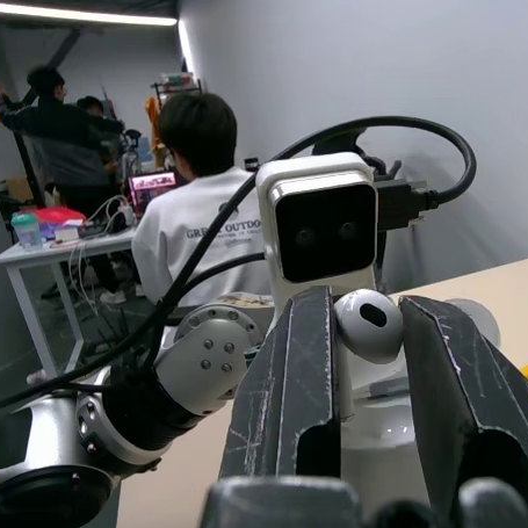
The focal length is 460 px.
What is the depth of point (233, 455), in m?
0.060
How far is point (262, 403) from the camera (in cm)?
6.3
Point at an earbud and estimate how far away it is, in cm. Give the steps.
Pixel: (369, 319)
Edge pixels: (368, 289), (368, 360)
Apparent size = 360 - 289 = 71 px
Actual size: about 1.5 cm
Depth = focal length * actual size / apparent size = 460 * 1.5 / 71 = 9.7 cm
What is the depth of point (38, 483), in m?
0.261
